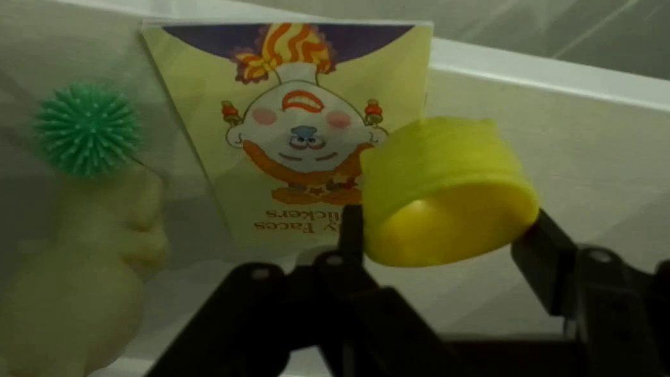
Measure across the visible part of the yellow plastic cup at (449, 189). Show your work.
True size ≈ 4.9 cm
Edge pixels: (362, 196), (531, 184)
Apparent size = √((531 - 362)² + (196 - 184)²) = 169 px
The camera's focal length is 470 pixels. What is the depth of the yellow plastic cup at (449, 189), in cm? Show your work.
Distance = focal length · true size / apparent size = 470 · 4.9 / 169 = 13.6 cm
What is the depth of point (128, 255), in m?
0.206
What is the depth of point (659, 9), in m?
0.480
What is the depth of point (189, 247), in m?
0.291
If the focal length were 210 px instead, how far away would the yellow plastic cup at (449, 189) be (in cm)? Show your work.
Distance = focal length · true size / apparent size = 210 · 4.9 / 169 = 6.1 cm
